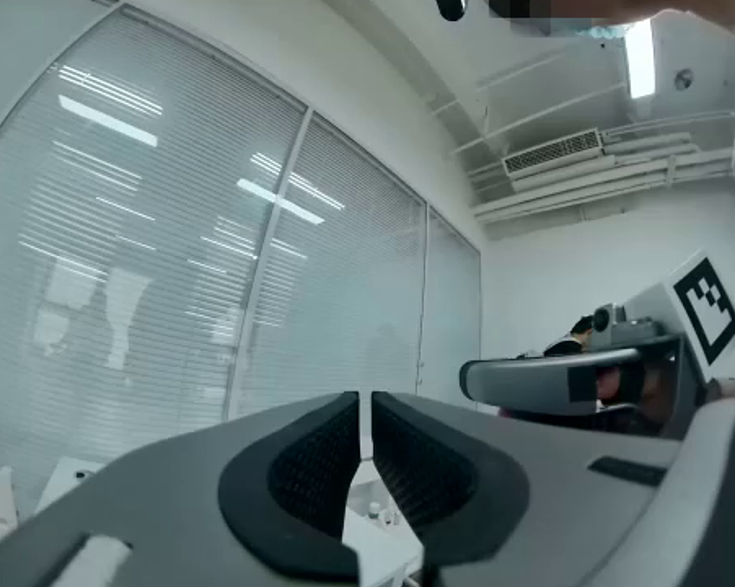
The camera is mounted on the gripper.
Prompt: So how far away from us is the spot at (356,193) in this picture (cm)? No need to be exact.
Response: Roughly 128 centimetres.

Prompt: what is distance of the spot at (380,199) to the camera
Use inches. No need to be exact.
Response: About 56 inches.

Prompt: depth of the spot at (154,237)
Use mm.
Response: 622 millimetres.

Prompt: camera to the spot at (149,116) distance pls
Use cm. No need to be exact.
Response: It's roughly 56 centimetres from the lens.

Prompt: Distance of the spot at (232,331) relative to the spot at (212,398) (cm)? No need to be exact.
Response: Around 24 centimetres.

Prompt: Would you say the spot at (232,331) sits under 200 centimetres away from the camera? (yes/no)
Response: Yes

